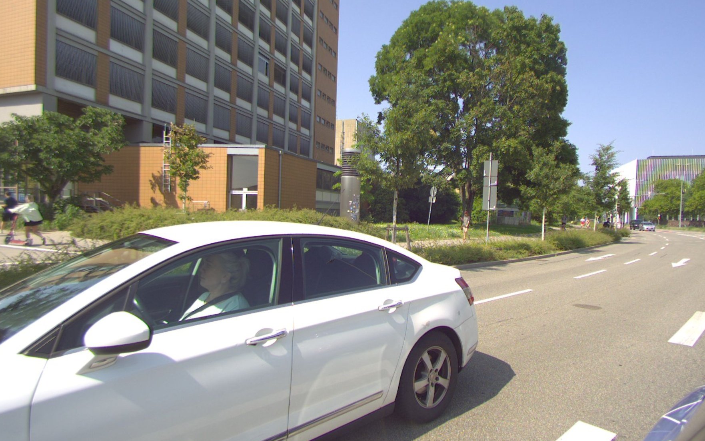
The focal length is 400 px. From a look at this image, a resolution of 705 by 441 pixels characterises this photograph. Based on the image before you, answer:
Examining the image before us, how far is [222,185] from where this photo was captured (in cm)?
2406

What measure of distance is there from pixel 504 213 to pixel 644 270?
109 feet

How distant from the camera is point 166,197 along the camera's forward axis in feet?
82.3

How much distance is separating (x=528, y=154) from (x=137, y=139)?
28.3 m

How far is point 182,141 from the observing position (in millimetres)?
18386

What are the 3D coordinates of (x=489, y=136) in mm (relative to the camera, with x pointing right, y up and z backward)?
(10259, 6043, -29567)

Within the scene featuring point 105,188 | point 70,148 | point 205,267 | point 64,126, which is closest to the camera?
point 205,267

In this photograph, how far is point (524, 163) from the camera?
2813 cm

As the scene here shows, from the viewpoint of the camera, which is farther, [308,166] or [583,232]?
[308,166]

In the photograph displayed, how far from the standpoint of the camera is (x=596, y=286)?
9096mm

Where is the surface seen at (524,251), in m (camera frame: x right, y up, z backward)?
(7.12, -1.22, -16.32)

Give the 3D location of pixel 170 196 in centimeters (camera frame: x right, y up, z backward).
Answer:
(-1140, 144, -2499)

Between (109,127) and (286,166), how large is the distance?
32.1 feet

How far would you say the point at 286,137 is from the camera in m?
48.5

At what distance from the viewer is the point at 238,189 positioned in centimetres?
2513

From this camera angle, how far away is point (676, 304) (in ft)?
23.9

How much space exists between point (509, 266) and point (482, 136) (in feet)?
58.7

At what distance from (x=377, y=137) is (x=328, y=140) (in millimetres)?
51024

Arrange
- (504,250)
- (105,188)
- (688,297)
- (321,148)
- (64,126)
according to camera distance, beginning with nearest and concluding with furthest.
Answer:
1. (688,297)
2. (504,250)
3. (64,126)
4. (105,188)
5. (321,148)

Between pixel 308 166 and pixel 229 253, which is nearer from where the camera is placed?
pixel 229 253

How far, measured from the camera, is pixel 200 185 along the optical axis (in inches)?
963

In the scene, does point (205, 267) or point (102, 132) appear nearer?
point (205, 267)

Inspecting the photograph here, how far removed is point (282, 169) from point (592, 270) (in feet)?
59.3
